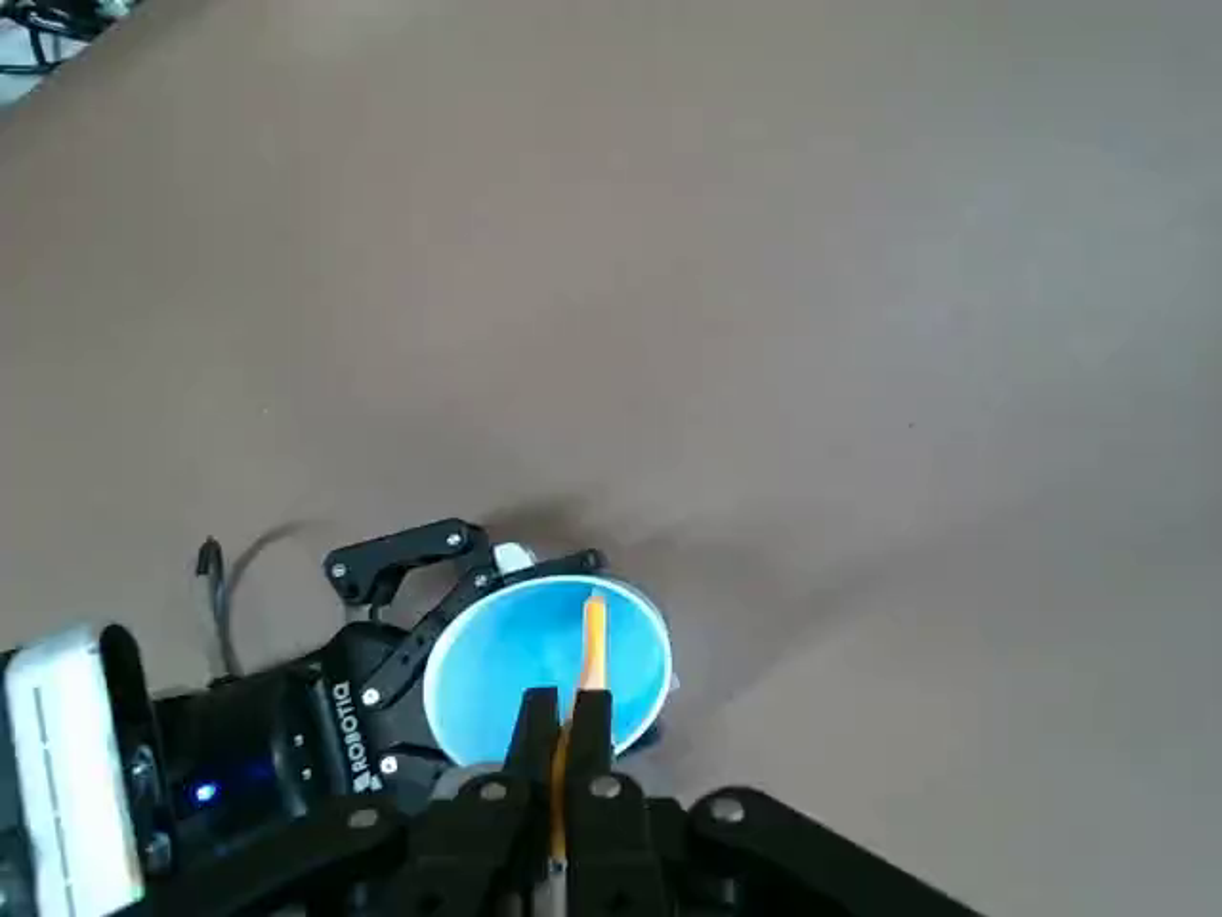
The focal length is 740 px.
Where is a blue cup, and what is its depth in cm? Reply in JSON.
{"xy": [516, 640], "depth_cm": 26.9}
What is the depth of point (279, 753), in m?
0.26
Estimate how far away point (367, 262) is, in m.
0.37
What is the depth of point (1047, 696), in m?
0.28
